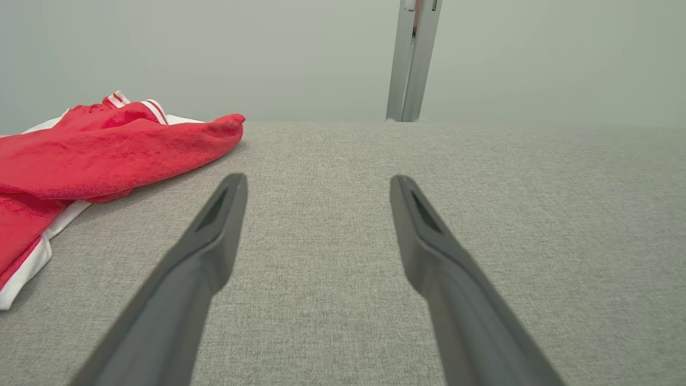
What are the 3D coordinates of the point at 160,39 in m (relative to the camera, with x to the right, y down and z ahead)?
(-0.357, -0.302, 0.641)

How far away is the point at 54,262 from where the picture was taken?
23.7 cm

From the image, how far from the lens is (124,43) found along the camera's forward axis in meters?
0.637

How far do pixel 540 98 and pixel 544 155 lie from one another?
470 millimetres

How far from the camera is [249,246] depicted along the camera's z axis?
0.259m

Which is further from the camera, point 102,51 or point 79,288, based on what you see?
point 102,51

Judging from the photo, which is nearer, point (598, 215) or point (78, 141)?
point (78, 141)

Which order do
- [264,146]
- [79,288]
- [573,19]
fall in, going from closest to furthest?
[79,288] → [264,146] → [573,19]

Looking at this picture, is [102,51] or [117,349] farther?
[102,51]

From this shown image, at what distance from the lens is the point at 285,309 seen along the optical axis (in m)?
0.222

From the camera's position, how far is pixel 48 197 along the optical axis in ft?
0.804

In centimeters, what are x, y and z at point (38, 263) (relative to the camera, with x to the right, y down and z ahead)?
(-21.3, 5.0, 22.7)

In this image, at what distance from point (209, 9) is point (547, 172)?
0.611 meters

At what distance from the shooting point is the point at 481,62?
0.733m

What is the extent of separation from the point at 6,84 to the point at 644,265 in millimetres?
1050

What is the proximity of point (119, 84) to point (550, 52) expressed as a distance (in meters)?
0.891

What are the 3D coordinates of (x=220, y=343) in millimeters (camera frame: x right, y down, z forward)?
(-70, 86, 202)

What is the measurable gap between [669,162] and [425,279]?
1.580 ft

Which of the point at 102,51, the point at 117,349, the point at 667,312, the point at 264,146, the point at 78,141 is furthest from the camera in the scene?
the point at 102,51

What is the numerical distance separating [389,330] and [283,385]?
6.8 cm

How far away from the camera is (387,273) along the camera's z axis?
24.9 cm

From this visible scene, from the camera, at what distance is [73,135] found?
0.912ft

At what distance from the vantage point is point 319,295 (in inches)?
9.13
